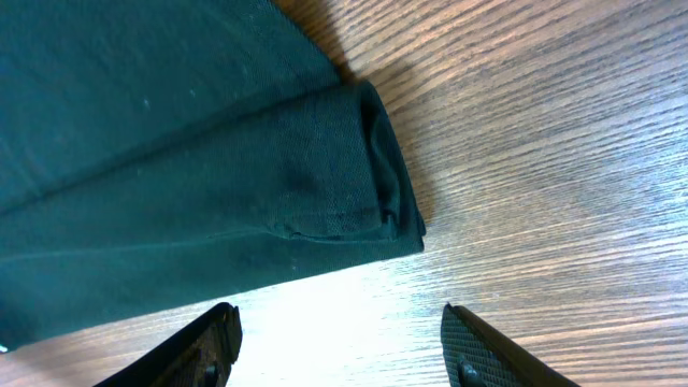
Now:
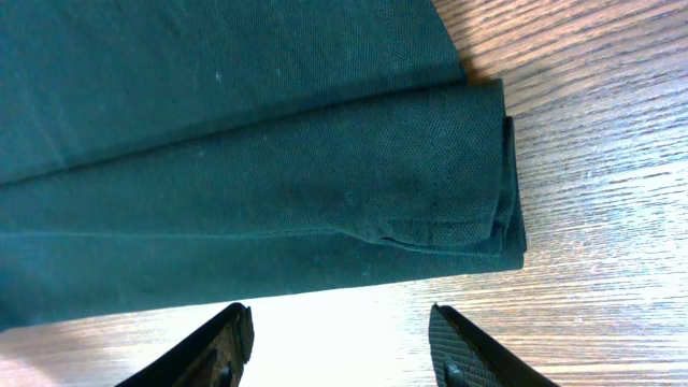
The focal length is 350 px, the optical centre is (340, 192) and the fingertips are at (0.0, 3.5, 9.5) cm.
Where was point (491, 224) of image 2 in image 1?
[379, 211]
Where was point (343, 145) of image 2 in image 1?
[246, 153]
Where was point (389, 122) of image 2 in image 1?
[277, 128]
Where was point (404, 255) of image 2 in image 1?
[322, 247]
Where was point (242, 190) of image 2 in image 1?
[177, 201]
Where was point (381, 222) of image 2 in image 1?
[288, 219]
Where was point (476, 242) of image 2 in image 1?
[373, 230]
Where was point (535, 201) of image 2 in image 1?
[432, 187]
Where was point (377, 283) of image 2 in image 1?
[307, 275]
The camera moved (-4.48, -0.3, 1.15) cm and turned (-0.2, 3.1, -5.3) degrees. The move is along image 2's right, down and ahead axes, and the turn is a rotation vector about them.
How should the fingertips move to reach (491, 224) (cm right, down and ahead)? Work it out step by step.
Match in image 1: (379, 211)
Lens distortion: small
Corrected for the turn = (379, 211) rotated by (0.2, -3.1, 5.3) degrees = (358, 212)
Shift in x = 358 - 491 = -133 px
Pixels from centre = 358 - 340 = 18 px
Depth = (focal length * move right - pixels from centre * move ahead) / shift = (350 * (-4.48) - 18 * 1.15) / (-133) = (-1568 - 20.7) / (-133) = -1588.7 / (-133) = 11.9 cm
Right of the camera = (x - centre x) * depth / focal length = (491 - 340) * 11.9 / 350 = 5.1 cm
Down from the camera = (y - centre y) * depth / focal length = (224 - 192) * 11.9 / 350 = 1.1 cm
Offset = (right, down, depth) - fingertips = (5.1, 1.1, 11.9) - (0.0, 3.5, 9.5) = (5.1, -2.4, 2.4) cm
Between the fingers? no
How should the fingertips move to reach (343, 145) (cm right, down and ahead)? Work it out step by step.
Match in image 1: (246, 153)
Lens distortion: small
Corrected for the turn = (246, 153) rotated by (0.2, -3.1, 5.3) degrees = (230, 142)
Shift in x = 230 - 343 = -113 px
Pixels from centre = 230 - 340 = -110 px
Depth = (focal length * move right - pixels from centre * move ahead) / shift = (350 * (-4.48) - (-110) * 1.15) / (-113) = (-1568 - (-126.5)) / (-113) = -1441.5 / (-113) = 12.8 cm
Right of the camera = (x - centre x) * depth / focal length = (343 - 340) * 12.8 / 350 = 0.1 cm
Down from the camera = (y - centre y) * depth / focal length = (145 - 192) * 12.8 / 350 = -1.7 cm
Offset = (right, down, depth) - fingertips = (0.1, -1.7, 12.8) - (0.0, 3.5, 9.5) = (0.1, -5.2, 3.3) cm
Between the fingers? no
